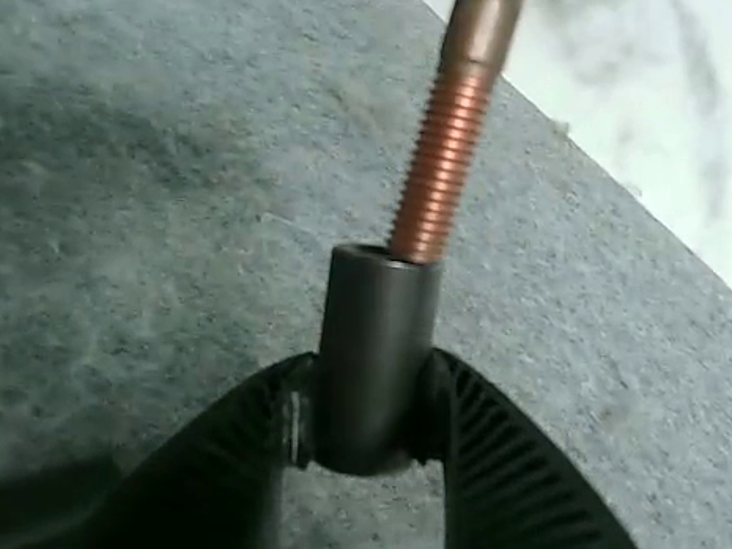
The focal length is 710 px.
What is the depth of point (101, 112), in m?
0.28
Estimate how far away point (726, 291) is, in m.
0.45
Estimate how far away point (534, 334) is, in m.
0.32
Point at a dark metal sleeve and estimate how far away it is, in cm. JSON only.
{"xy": [380, 296], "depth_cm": 11.0}
